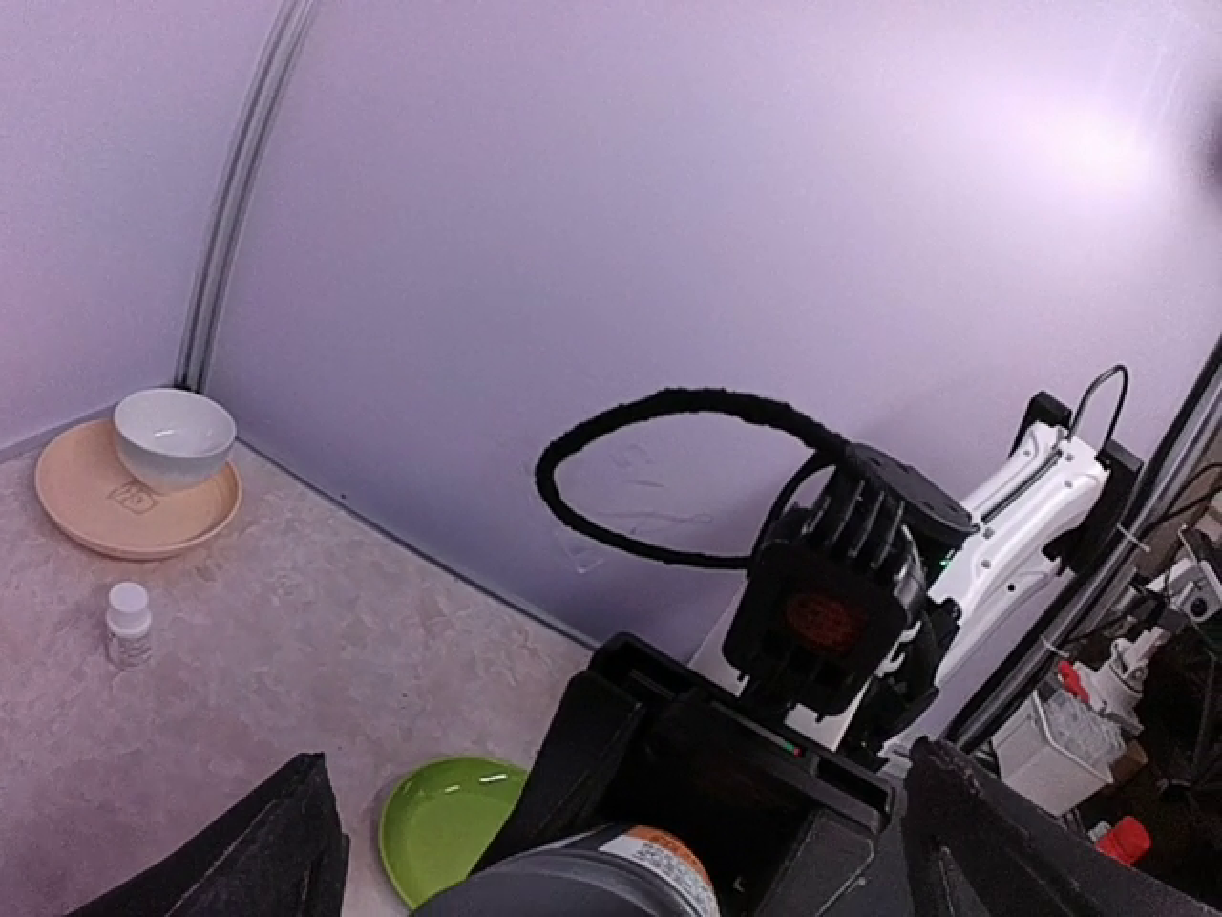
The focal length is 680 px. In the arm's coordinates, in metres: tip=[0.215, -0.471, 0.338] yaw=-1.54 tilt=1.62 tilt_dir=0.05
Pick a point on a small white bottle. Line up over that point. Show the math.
Small white bottle: pixel (128, 621)
Where the gripper would land: (583, 842)
Gap right in the picture ≈ -0.228 m
Gap up in the picture ≈ 0.221 m
Picture right, in the arm's axes = (cos(yaw), sin(yaw)) = (cos(-1.54), sin(-1.54)) = (0.031, -1.000)
Picture up, in the arm's axes = (-sin(yaw), cos(yaw)) = (1.000, 0.031)
Move = gap right × picture right + gap up × picture up = -0.228 × (0.031, -1.000) + 0.221 × (1.000, 0.031) = (0.214, 0.235) m
Goal = tip + move = (0.215, -0.471) + (0.214, 0.235) = (0.429, -0.236) m
Length of the move = √(0.214² + 0.235²) = 0.318 m
Lined up before moving (within 0.02 m)? 0.318 ≥ 0.02, so no
